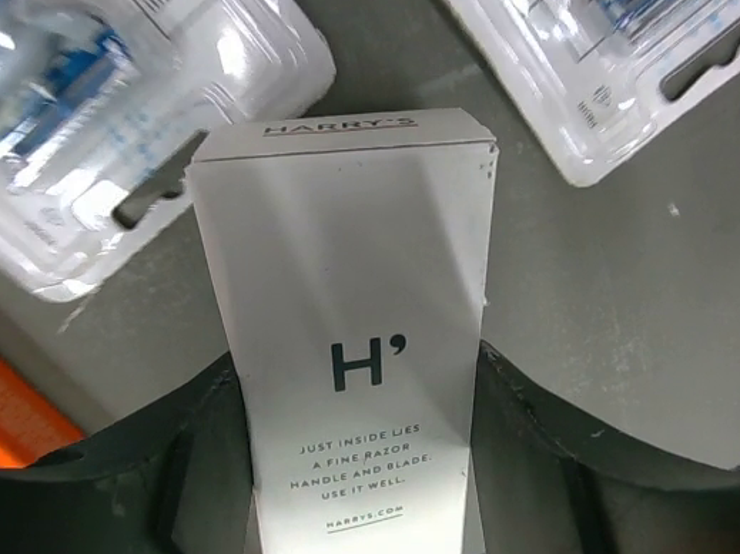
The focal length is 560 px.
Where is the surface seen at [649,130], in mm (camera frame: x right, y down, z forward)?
(76, -40, 152)

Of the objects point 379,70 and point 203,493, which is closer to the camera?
point 203,493

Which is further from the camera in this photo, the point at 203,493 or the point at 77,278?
the point at 77,278

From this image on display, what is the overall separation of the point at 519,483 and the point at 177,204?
108 millimetres

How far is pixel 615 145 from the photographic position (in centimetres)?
15.3

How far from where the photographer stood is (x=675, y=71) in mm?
145

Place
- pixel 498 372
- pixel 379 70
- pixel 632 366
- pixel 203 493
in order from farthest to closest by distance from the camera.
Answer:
1. pixel 632 366
2. pixel 379 70
3. pixel 498 372
4. pixel 203 493

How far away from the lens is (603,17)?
5.33 inches

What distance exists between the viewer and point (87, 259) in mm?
151

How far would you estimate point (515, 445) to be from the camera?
3.72 inches

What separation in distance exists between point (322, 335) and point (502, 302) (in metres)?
0.080

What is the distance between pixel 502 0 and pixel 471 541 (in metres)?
0.197

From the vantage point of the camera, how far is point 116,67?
0.421 feet

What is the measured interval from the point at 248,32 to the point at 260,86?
12mm

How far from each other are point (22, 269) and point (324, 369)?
9.6 centimetres

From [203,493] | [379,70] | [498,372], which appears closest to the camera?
[203,493]

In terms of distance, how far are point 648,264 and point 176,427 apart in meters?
0.148

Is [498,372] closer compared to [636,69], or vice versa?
[498,372]

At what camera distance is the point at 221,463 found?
101 millimetres

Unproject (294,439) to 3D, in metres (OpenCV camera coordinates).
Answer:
(-0.017, 0.036, 0.123)

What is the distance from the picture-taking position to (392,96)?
0.142 metres

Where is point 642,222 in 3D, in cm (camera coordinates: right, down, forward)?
(8.1, -1.6, 16.6)

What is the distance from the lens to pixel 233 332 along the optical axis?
10.9cm
